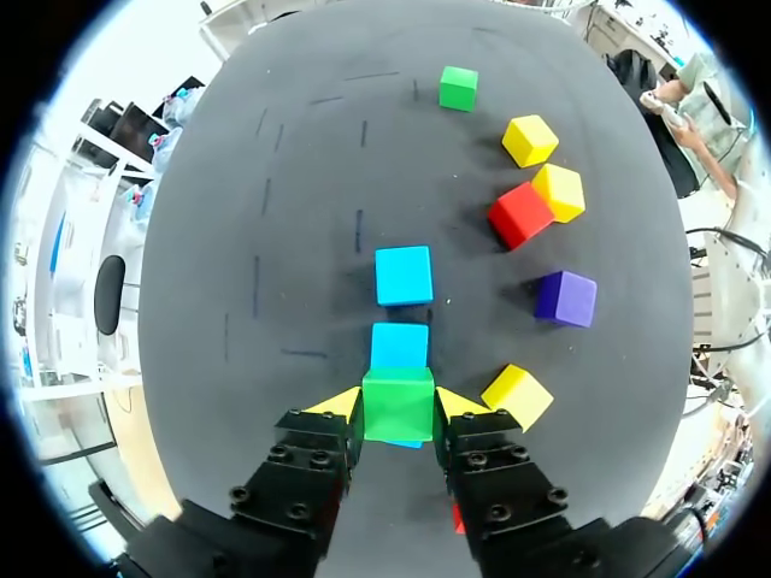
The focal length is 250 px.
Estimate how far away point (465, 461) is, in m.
0.060
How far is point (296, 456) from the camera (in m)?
0.062
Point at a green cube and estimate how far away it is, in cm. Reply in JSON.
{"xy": [459, 83], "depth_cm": 14.7}
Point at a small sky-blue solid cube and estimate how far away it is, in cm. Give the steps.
Location: (402, 267)
Opposite edges: (401, 248), (406, 305)
Size in the image = sqrt((406 - 401)**2 + (305 - 248)**2) = 57 px
Actual size ~ 3.1 cm
Distance = focal length * actual size / size in the image = 250 * 3.1 / 57 = 13.6 cm
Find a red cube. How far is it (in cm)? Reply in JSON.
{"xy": [521, 213], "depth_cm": 13.5}
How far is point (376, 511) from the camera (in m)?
0.152
